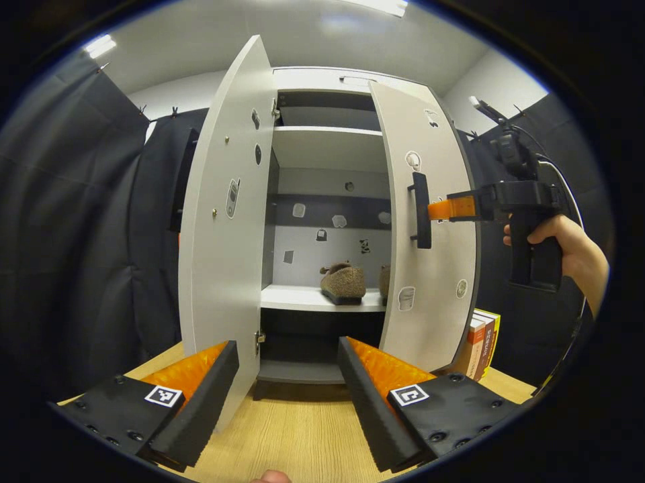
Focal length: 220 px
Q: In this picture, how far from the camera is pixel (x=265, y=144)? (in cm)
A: The camera is 40.1 cm from pixel (x=265, y=144).
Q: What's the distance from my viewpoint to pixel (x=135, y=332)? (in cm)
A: The depth is 62.8 cm.
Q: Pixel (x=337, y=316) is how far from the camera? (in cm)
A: Estimated at 72.4 cm.
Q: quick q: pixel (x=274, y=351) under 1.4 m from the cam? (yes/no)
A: yes
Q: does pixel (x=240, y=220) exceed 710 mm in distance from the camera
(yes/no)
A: no
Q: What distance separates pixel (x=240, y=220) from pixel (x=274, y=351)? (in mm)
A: About 510 mm apart.
